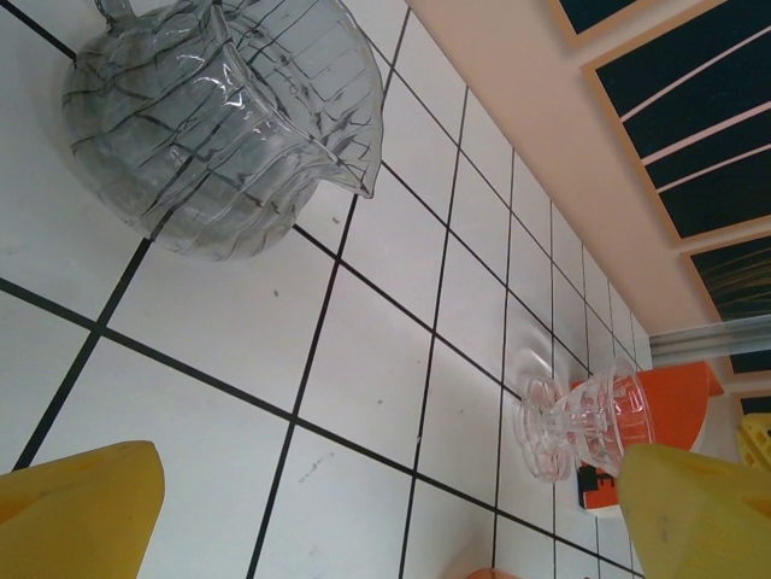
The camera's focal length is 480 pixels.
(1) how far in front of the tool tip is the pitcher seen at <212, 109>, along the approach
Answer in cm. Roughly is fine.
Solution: about 10 centimeters
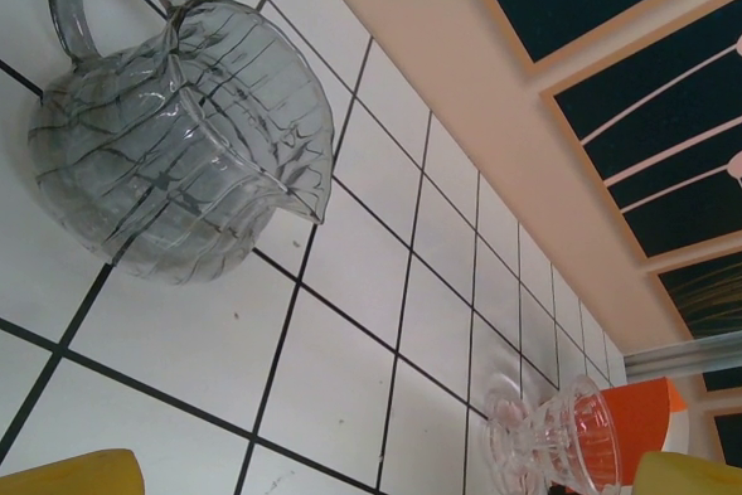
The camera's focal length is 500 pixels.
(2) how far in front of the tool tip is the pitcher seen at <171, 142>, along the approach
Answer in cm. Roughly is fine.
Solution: about 11 centimeters
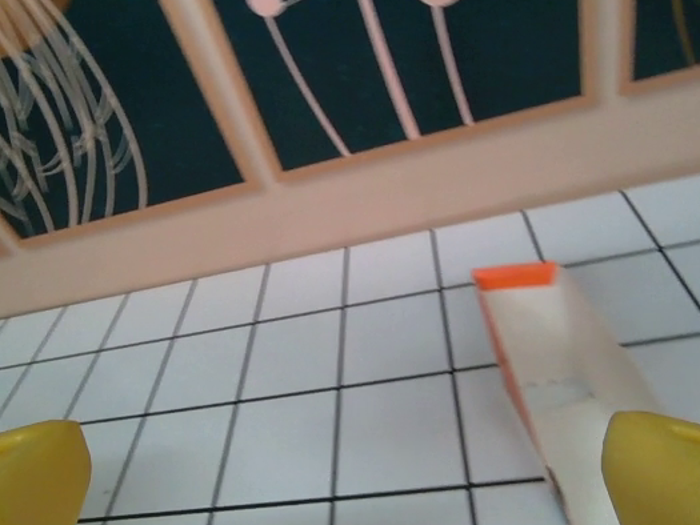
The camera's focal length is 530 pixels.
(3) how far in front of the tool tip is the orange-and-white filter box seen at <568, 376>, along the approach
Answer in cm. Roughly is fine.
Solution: about 24 centimeters
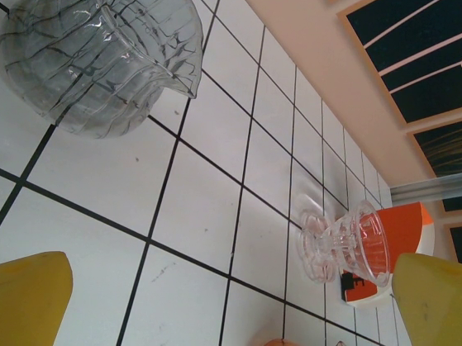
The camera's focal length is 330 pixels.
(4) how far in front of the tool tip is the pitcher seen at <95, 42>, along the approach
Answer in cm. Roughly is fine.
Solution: about 11 centimeters
